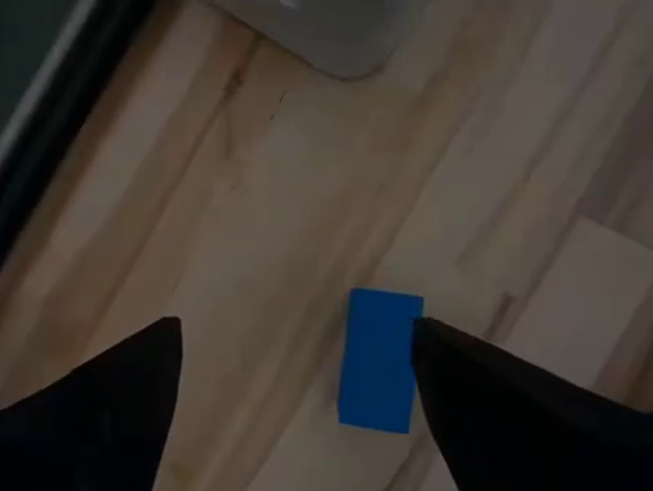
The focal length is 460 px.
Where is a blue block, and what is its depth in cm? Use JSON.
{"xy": [381, 357], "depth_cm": 20.4}
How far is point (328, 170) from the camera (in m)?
0.241
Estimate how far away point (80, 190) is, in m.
0.258
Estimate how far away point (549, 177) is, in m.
0.226
